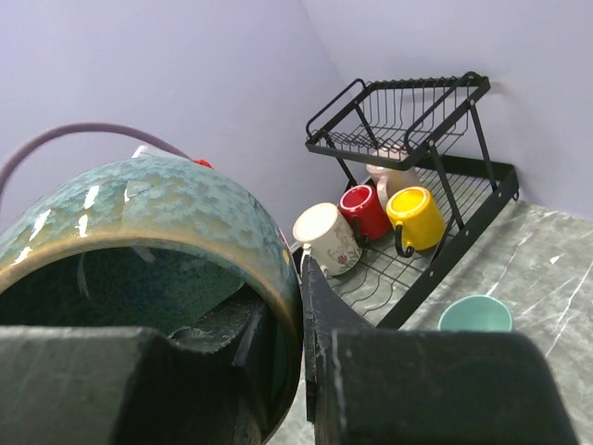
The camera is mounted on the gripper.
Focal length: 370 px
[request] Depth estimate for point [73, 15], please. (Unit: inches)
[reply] I'd say 25.1 in.
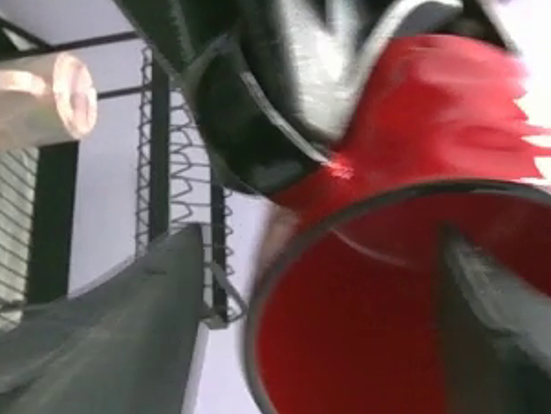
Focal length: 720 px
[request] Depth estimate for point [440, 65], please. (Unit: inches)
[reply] I'd say 6.2 in.
